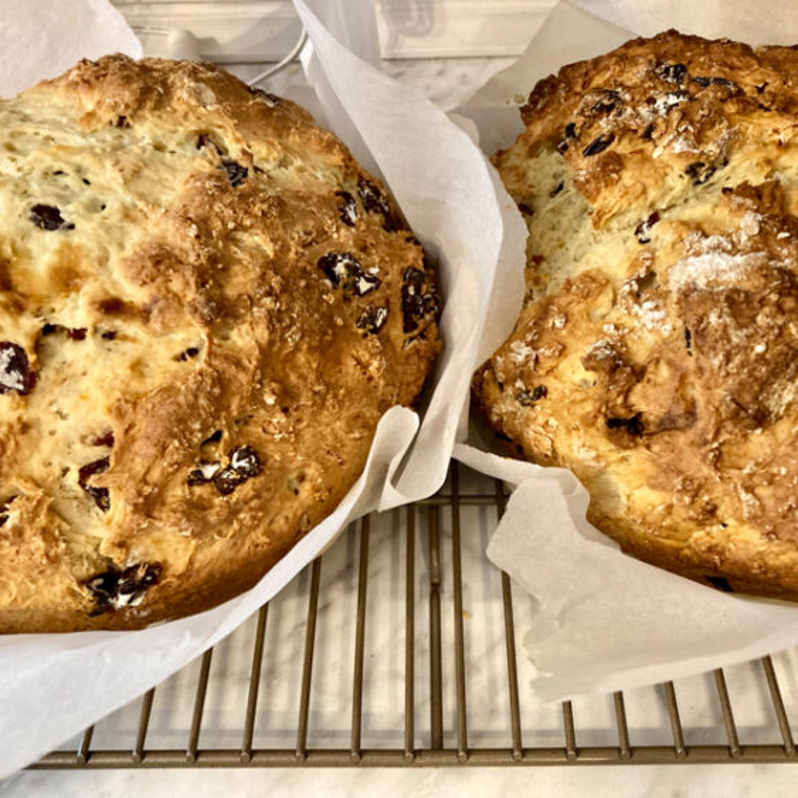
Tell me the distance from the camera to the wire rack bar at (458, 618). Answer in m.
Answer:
0.40
